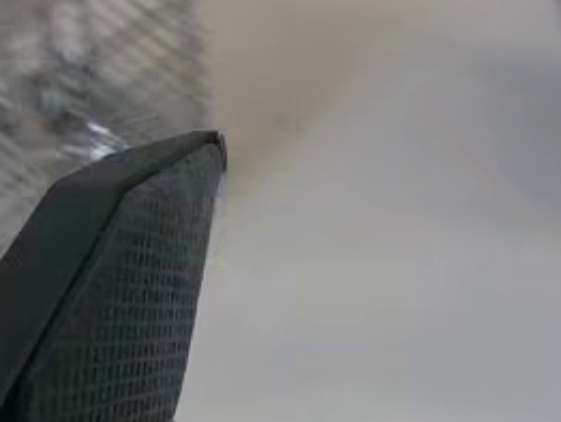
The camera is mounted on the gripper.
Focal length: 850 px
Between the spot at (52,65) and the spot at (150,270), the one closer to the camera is the spot at (150,270).
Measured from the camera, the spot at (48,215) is 3 in away.
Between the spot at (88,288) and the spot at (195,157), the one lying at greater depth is the spot at (195,157).
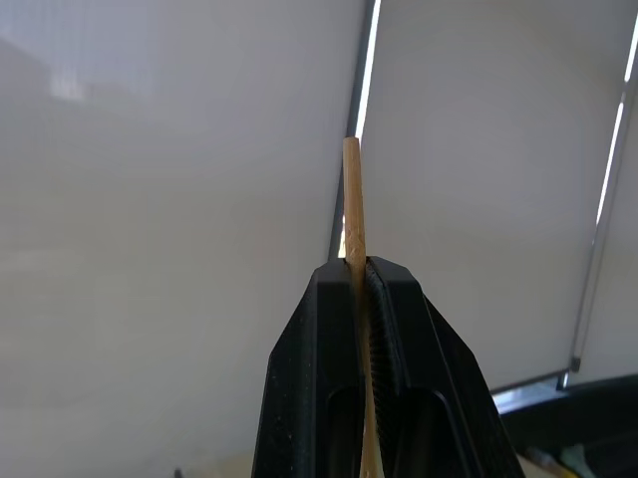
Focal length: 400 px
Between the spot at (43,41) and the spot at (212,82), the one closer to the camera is the spot at (43,41).
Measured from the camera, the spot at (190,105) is 19 in away.
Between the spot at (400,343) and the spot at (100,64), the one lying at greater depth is the spot at (100,64).
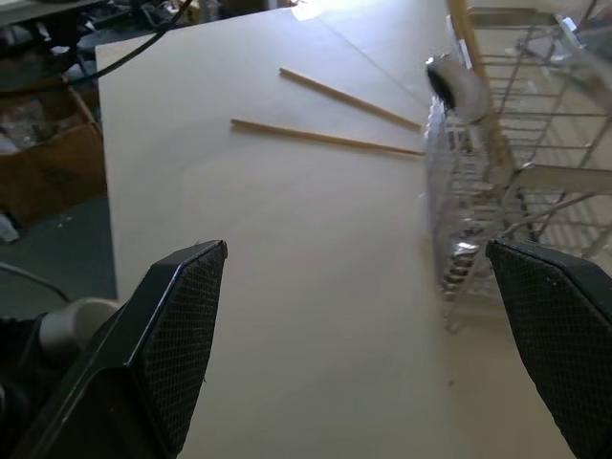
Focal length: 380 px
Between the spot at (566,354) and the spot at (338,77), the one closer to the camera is the spot at (566,354).
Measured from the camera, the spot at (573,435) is 3 in away.
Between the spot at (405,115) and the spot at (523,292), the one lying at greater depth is the spot at (405,115).
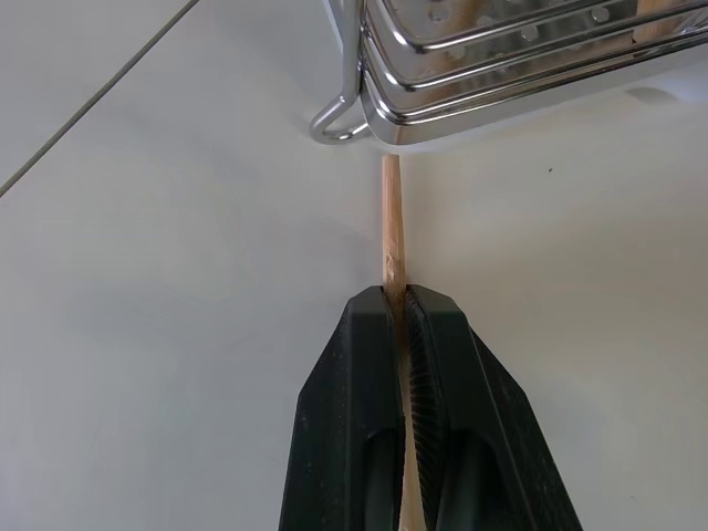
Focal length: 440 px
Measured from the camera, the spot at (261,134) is 5 in away.
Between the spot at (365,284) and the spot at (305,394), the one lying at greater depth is the spot at (365,284).
